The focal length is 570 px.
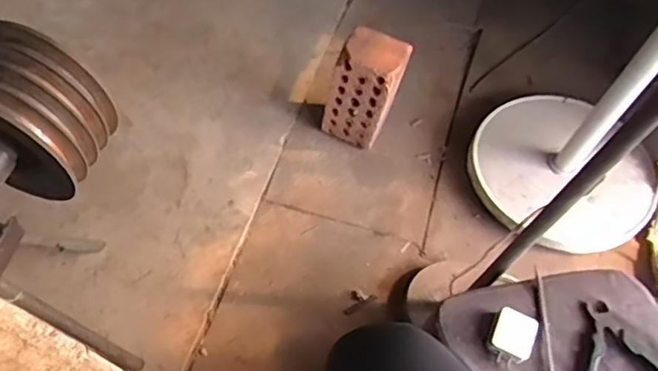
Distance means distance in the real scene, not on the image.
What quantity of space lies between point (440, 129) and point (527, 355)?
1.721 ft

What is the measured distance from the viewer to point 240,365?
2.970 ft

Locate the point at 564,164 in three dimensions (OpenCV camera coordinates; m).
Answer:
(0.424, -0.039, 1.119)

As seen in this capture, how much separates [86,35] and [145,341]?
0.68 metres

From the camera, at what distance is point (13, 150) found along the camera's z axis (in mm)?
608

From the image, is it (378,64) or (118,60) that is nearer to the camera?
(378,64)

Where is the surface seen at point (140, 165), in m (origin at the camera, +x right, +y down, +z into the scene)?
(-0.359, -0.038, 1.053)

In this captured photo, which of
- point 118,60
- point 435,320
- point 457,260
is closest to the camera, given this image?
point 435,320

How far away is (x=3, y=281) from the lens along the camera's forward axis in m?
0.61

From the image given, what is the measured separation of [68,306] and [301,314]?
15.24 inches

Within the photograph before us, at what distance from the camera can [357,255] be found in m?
1.01

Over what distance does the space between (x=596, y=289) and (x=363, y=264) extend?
14.05 inches

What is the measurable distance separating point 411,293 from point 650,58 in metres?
0.49

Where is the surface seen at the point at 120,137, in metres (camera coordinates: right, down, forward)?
(-0.397, -0.092, 1.051)

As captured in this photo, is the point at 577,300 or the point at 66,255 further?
the point at 66,255

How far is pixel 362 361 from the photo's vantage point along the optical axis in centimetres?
53.4

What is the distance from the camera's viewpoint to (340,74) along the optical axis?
975 millimetres

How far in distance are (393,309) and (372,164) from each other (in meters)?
0.28

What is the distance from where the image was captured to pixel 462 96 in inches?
46.93

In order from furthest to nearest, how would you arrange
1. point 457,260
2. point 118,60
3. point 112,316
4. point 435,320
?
point 118,60 → point 457,260 → point 112,316 → point 435,320

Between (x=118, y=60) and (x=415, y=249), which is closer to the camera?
(x=415, y=249)

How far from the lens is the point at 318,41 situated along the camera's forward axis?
1206mm

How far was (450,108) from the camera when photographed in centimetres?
118.5
